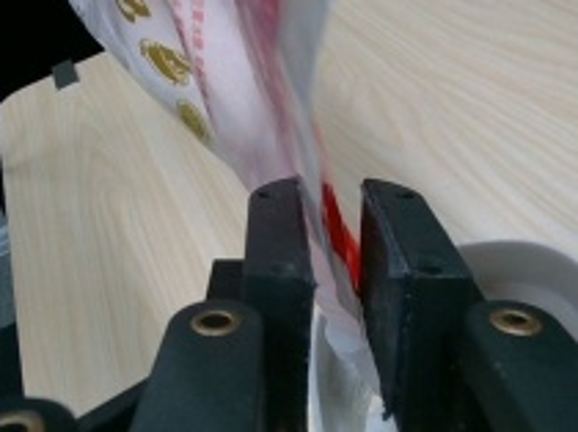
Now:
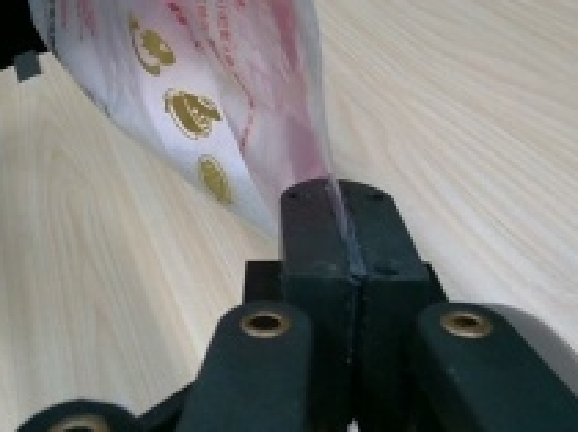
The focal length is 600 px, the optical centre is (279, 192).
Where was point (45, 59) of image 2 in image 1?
[81, 67]
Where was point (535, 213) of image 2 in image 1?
[575, 185]
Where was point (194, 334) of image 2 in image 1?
hidden
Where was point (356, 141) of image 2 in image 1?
[389, 126]
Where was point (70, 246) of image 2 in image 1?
[111, 240]
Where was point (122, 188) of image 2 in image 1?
[159, 183]
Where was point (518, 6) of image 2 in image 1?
out of view
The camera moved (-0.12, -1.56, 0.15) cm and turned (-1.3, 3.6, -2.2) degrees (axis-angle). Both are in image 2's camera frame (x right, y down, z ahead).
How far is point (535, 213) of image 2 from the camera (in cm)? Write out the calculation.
In image 1: (575, 185)
Lens distortion: small
With the camera's turn undone = (575, 185) rotated by (1.3, -3.6, 2.2) degrees = (530, 182)
Shift in y = 182 - 213 = -31 px
Pixels from centre = 182 - 192 = -10 px
Depth = (focal length · move down - pixels from centre · move ahead) / shift = (600 · (-1.56) - (-10) · 0.15) / (-31) = (-936 - (-1.5)) / (-31) = -934.5 / (-31) = 30.1 cm
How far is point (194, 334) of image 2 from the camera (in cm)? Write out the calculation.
In image 1: hidden, so can't triangulate
Depth ≈ 29.2 cm
